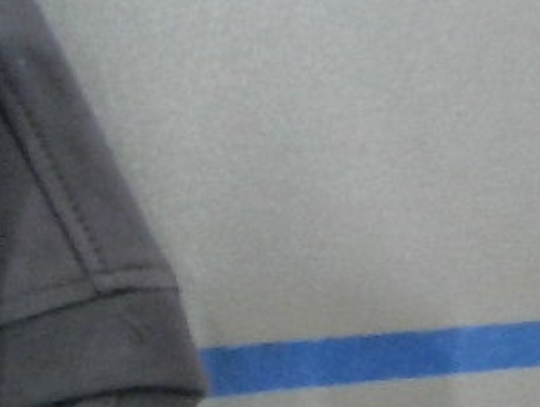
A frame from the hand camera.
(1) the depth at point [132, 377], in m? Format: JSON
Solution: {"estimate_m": 0.148}
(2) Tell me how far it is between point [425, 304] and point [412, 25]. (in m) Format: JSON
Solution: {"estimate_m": 0.057}
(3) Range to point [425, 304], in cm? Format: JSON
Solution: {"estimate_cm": 16.9}
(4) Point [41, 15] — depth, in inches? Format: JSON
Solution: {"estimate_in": 5.8}
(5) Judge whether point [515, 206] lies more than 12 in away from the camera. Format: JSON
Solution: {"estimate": false}
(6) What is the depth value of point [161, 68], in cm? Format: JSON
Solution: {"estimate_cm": 15.5}
